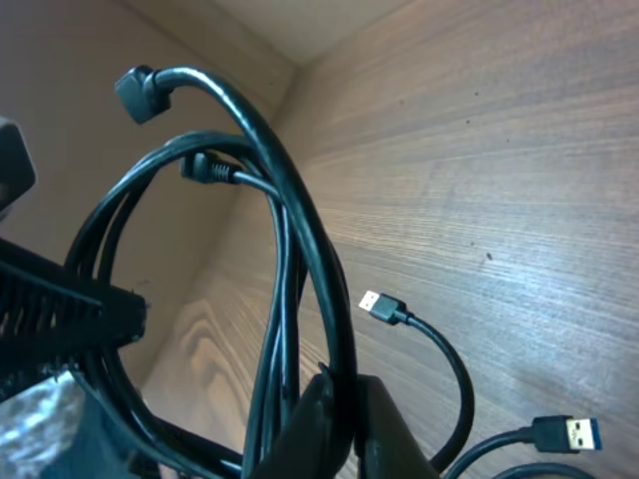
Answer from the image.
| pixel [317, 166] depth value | 662 mm |
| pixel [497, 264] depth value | 311 mm |
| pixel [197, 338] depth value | 776 mm |
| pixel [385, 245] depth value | 434 mm |
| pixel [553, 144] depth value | 313 mm |
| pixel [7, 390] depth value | 159 mm |
